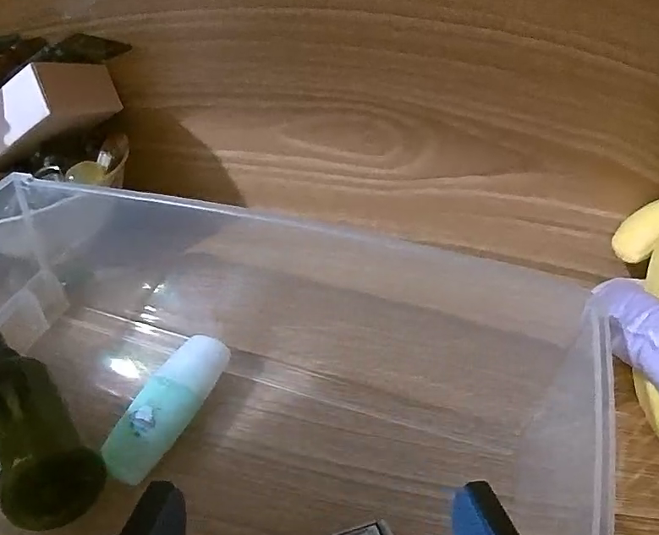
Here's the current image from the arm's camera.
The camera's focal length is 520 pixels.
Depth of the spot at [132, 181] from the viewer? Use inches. about 12.9 inches
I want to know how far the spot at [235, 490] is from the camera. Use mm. about 175 millimeters
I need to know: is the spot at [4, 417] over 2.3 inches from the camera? yes
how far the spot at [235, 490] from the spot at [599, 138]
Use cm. about 24.0 centimeters
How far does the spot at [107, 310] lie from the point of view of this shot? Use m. about 0.246 meters
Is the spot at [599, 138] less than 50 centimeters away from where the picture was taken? yes
